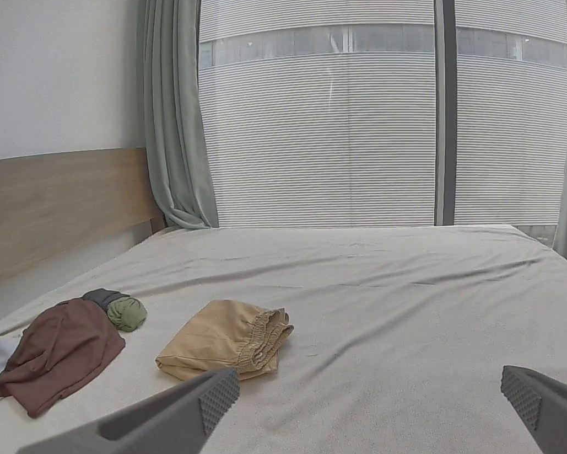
Operator: What's the as-the-crow-flies distance from pixel (230, 249) to pixel (346, 156)? Answer in centimetres. Roughly is fine.
Robot: 78 cm
Operator: In this picture, how far from the camera is pixel (114, 147)? Answer in centimetres. Roughly is fine.
Robot: 142 cm
Operator: Is the distance from the camera to pixel (230, 249) smaller than the distance from the camera to pixel (279, 46)? (Y/N)
Robot: Y
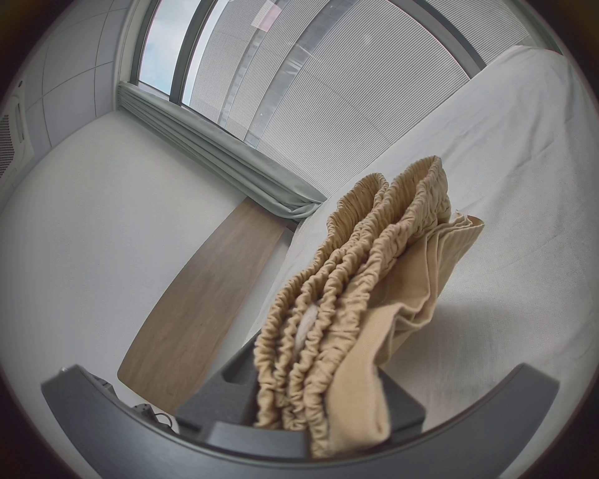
Operator: What's the as-the-crow-flies distance from pixel (234, 135) to pixel (254, 311)? Answer in centimetres. Roughly is fine.
Robot: 130 cm
Operator: In this picture, how far from the camera is pixel (207, 281)? Answer in centimetres. Roughly is fine.
Robot: 81 cm
Operator: Is the distance from the camera to pixel (223, 202) smaller than the distance from the camera to pixel (429, 146)? (Y/N)
Robot: N
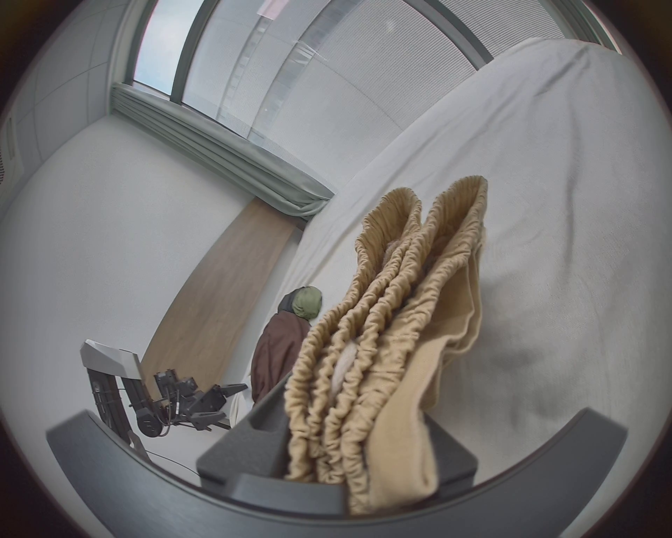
Operator: What's the as-the-crow-flies distance from pixel (232, 153) to pixel (271, 294)? Answer in centimetres. Roughly is fine.
Robot: 102 cm
Operator: In this picture, how far from the camera is pixel (489, 363)? Answer in centimetres. Roughly is fine.
Robot: 13 cm
Operator: Is the distance from the camera to pixel (225, 331) smaller than the distance from the camera to pixel (230, 267)? (Y/N)
Robot: Y
